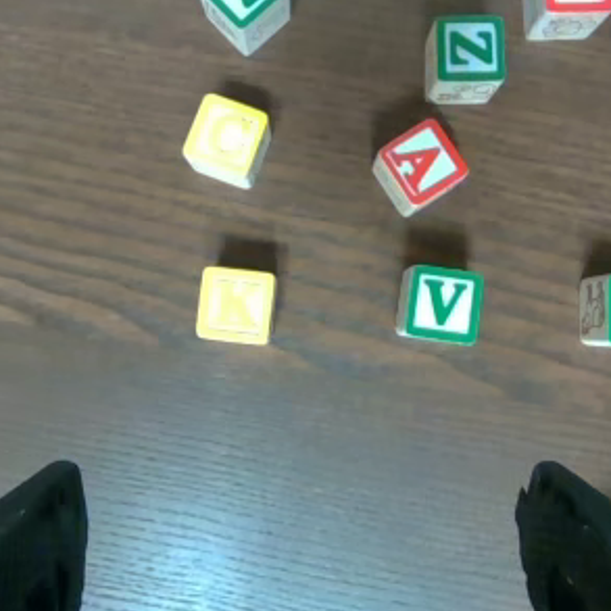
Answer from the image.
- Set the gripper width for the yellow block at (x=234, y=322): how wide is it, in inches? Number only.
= 1.2
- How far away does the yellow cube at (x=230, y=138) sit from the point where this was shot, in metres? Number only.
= 0.291
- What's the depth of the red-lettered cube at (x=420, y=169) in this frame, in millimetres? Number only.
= 288
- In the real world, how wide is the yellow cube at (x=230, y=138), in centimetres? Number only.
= 3.2
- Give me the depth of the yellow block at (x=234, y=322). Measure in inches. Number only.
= 11.2
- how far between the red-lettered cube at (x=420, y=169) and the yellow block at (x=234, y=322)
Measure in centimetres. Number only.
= 10.1
